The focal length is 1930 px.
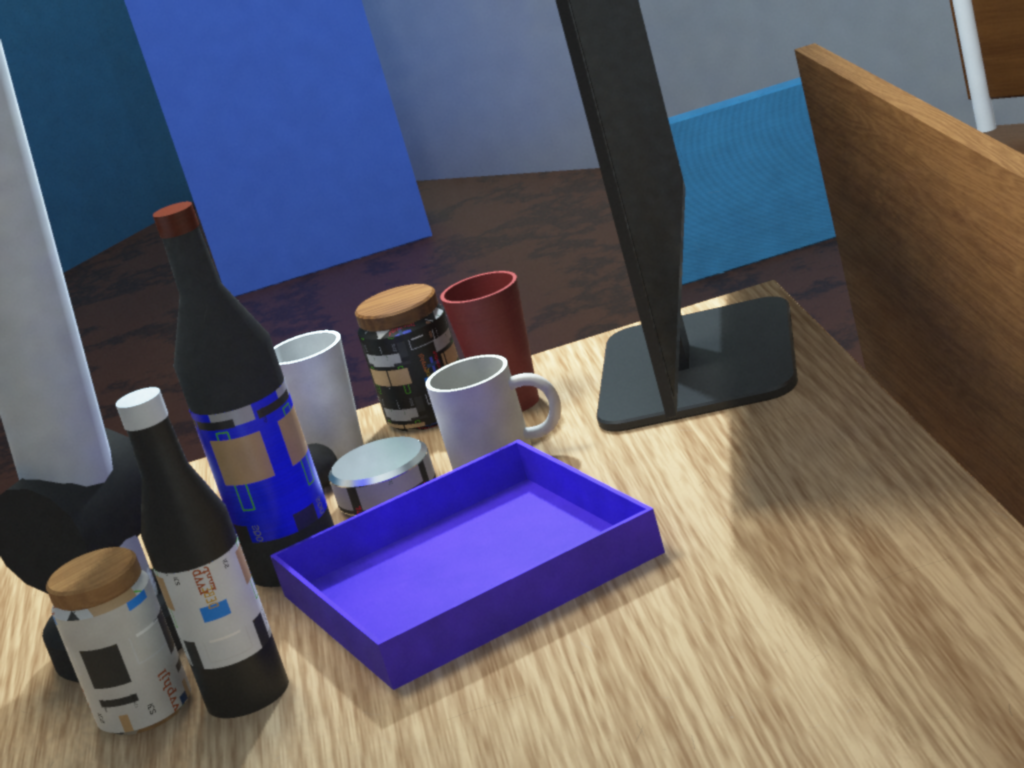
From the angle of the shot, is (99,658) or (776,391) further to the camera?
(776,391)

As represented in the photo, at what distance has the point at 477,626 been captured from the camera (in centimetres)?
131.9

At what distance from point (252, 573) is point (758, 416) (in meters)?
0.420

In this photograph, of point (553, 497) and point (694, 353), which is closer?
point (553, 497)

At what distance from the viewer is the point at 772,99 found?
3908 millimetres

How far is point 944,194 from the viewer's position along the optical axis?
4.788 ft

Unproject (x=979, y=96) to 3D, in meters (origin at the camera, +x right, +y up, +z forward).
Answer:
(0.688, 0.423, 2.848)

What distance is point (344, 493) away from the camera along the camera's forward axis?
1.572 meters

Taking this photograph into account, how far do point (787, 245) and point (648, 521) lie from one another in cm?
271.8

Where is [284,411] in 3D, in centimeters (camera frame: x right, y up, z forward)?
(-17.3, -2.1, 146.9)

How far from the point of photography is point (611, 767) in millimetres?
1142

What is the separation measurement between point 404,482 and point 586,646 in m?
0.326

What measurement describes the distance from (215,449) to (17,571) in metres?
0.170

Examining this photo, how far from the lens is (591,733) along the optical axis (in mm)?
1182

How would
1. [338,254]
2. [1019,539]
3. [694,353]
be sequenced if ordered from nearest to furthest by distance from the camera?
[1019,539], [694,353], [338,254]

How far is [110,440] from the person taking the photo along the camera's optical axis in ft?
4.733

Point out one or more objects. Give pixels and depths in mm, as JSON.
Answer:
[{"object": "cup", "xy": [321, 390], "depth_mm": 1665}]

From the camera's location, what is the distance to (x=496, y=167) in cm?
522.9
